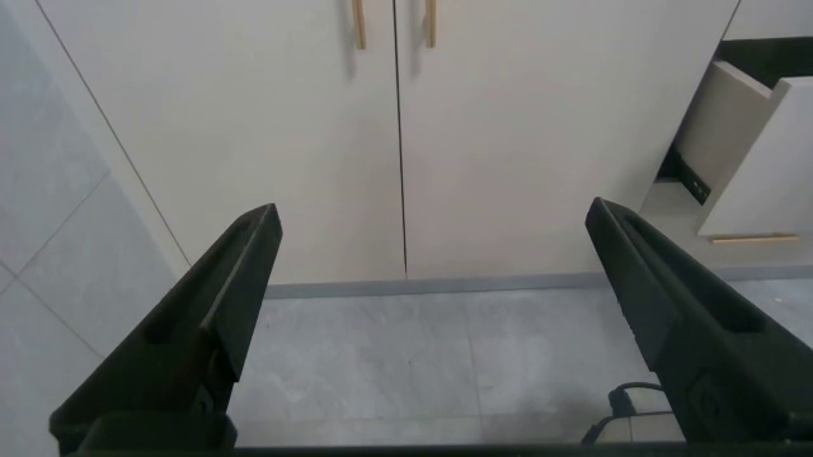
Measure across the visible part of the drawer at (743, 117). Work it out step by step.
Actual size ≈ 27.0 cm
Edge pixels: (743, 41), (743, 234)
Size in pixels = 234 - 41 = 193 px
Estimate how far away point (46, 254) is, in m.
0.546
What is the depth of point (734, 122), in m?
0.527
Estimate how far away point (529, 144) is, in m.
0.618
